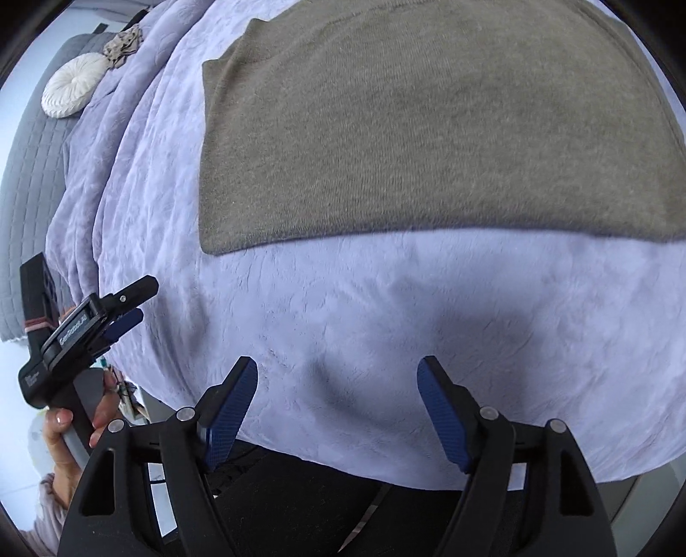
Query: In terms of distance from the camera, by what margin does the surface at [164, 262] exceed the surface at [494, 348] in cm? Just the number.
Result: 14.6
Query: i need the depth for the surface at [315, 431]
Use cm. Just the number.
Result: 18.0
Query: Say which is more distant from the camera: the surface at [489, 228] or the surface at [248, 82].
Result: surface at [248, 82]
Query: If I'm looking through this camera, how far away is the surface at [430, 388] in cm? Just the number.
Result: 9.7
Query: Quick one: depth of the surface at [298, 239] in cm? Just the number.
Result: 16.9
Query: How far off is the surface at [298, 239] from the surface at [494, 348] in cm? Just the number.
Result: 13.4
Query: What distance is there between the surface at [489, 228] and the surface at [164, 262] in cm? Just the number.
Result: 31.4
